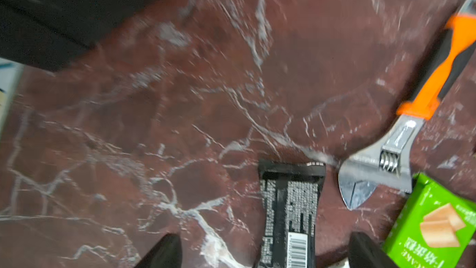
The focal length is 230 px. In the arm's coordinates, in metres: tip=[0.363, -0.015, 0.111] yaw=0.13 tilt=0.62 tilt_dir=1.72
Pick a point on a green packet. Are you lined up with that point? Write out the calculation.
Green packet: at (431, 238)
Going straight down, the gripper lands at: (266, 198)
Error right in the picture ≈ 0.122 m
Error up in the picture ≈ -0.027 m
Picture right, in the arm's axes = (cos(yaw), sin(yaw)) = (cos(0.13), sin(0.13)) = (0.992, 0.130)
Picture up, in the arm's axes = (-sin(yaw), cos(yaw)) = (-0.130, 0.992)
Move = error right × picture right + error up × picture up = 0.122 × (0.992, 0.130) + (-0.027) × (-0.130, 0.992) = (0.125, -0.011) m
New position = tip + move = (0.363, -0.015) + (0.125, -0.011) = (0.488, -0.026) m
Distance to move = √(0.125² + (-0.011)²) = 0.125 m
Lined up (within 0.02 m)? 0.125 ≥ 0.02, so no
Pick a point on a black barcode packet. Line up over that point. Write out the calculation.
Black barcode packet: at (285, 228)
Going straight down, the gripper lands at: (266, 198)
Error right in the picture ≈ 0.015 m
Error up in the picture ≈ -0.020 m
Picture right, in the arm's axes = (cos(yaw), sin(yaw)) = (cos(0.13), sin(0.13)) = (0.992, 0.130)
Picture up, in the arm's axes = (-sin(yaw), cos(yaw)) = (-0.130, 0.992)
Move = error right × picture right + error up × picture up = 0.015 × (0.992, 0.130) + (-0.020) × (-0.130, 0.992) = (0.017, -0.018) m
New position = tip + move = (0.363, -0.015) + (0.017, -0.018) = (0.380, -0.033) m
Distance to move = √(0.017² + (-0.018)²) = 0.025 m
Lined up already (within 0.02 m)? 0.025 ≥ 0.02, so no
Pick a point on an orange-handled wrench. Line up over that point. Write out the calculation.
Orange-handled wrench: at (434, 86)
Going straight down, the gripper lands at: (266, 198)
Error right in the picture ≈ 0.135 m
Error up in the picture ≈ 0.081 m
Picture right, in the arm's axes = (cos(yaw), sin(yaw)) = (cos(0.13), sin(0.13)) = (0.992, 0.130)
Picture up, in the arm's axes = (-sin(yaw), cos(yaw)) = (-0.130, 0.992)
Move = error right × picture right + error up × picture up = 0.135 × (0.992, 0.130) + 0.081 × (-0.130, 0.992) = (0.123, 0.098) m
New position = tip + move = (0.363, -0.015) + (0.123, 0.098) = (0.486, 0.083) m
Distance to move = √(0.123² + 0.098²) = 0.157 m
Lined up already (within 0.02 m)? 0.157 ≥ 0.02, so no
